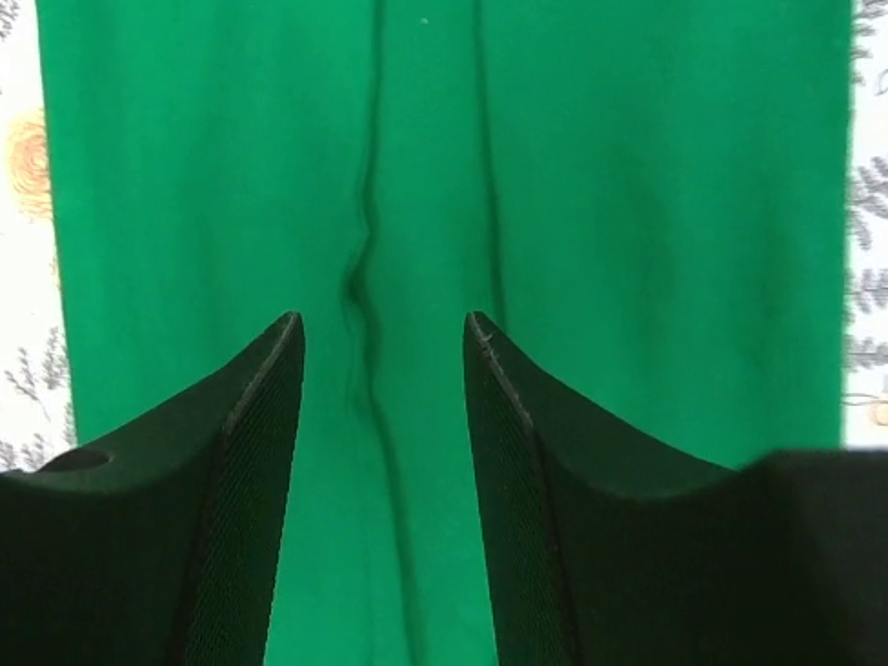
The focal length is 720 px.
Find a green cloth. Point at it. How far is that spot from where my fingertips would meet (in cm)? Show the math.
Where the fingertips would meet: at (381, 329), depth ≈ 14.9 cm
Green cloth: at (401, 60), depth ≈ 20.8 cm
Forward = object depth - fingertip depth = 20.8 - 14.9 = 5.9 cm
Right of the fingertips ≈ 0.5 cm
Down from the fingertips ≈ -7.0 cm
Straight-line distance = sqrt(forward^2 + right^2 + down^2) = sqrt(5.9^2 + 0.5^2 + (-7.0)^2) = 9.2 cm
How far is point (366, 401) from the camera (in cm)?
22.6
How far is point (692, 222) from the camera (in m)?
0.190
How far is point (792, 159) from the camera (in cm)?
18.3
